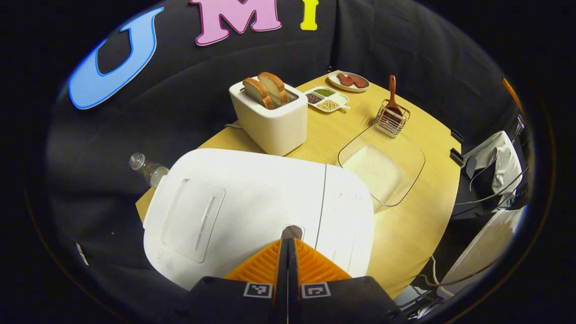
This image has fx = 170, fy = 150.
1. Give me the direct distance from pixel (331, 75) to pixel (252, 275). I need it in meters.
0.883 meters
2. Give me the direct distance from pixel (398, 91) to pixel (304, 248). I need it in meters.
1.254 meters
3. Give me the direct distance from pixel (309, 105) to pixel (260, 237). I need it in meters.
0.530 meters
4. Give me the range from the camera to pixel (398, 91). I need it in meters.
0.860 meters
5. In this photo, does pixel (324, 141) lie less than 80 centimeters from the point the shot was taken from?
Yep
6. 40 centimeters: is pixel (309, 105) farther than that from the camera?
Yep
